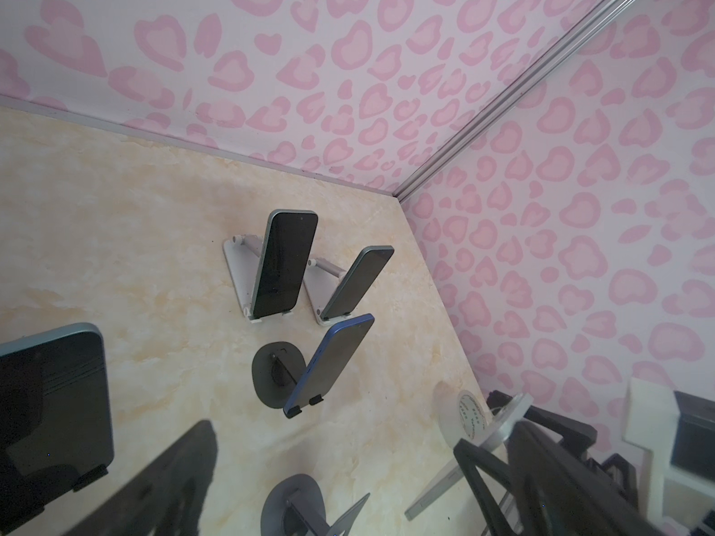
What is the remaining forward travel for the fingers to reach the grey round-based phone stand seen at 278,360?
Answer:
25.2 cm.
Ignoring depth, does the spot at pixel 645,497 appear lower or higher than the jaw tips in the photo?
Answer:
Lower.
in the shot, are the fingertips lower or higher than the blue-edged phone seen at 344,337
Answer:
Lower.
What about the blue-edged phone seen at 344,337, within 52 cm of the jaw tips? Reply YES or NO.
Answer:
YES.
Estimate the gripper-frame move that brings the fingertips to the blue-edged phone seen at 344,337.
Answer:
Left by 2.0 cm, down by 12.5 cm, forward by 19.6 cm.
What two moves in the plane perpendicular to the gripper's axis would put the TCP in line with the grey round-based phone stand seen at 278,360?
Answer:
Left by 11.6 cm, down by 20.9 cm.
